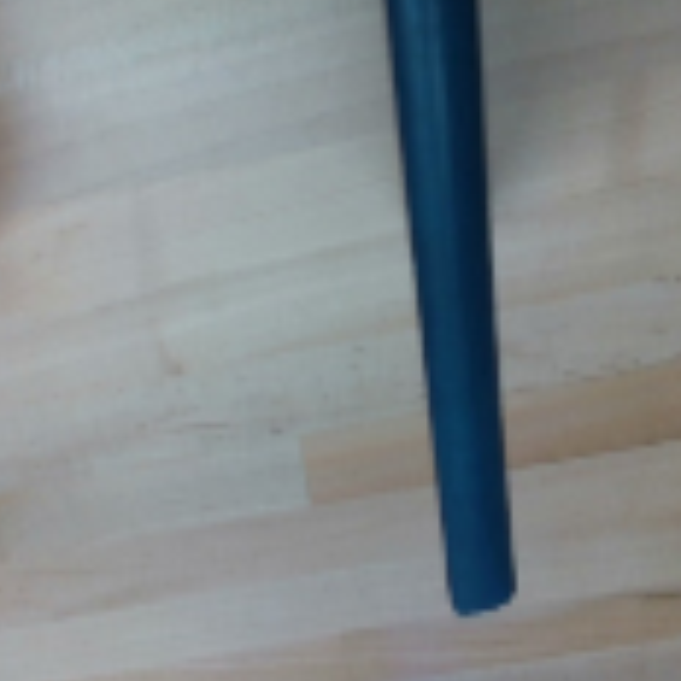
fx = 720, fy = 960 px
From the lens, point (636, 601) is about 40.3 centimeters away.
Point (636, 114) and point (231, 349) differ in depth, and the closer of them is point (636, 114).
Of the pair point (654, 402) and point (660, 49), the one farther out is point (654, 402).
